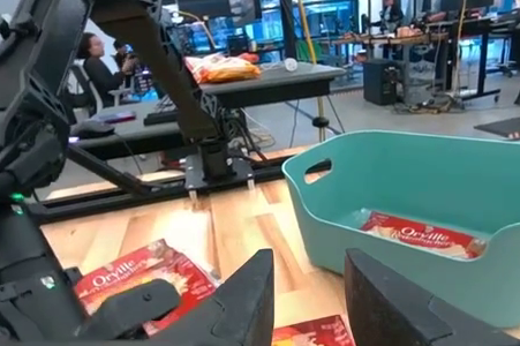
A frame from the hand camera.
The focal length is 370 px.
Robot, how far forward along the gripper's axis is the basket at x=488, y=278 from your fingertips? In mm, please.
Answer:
150 millimetres
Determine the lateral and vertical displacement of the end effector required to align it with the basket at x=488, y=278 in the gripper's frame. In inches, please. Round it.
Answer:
6 inches to the right, 4 inches down
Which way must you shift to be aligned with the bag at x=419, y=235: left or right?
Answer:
Right
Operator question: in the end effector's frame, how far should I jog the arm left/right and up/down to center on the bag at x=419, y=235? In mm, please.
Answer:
153 millimetres to the right, 138 millimetres down
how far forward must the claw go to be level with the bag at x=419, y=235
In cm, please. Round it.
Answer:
30 centimetres
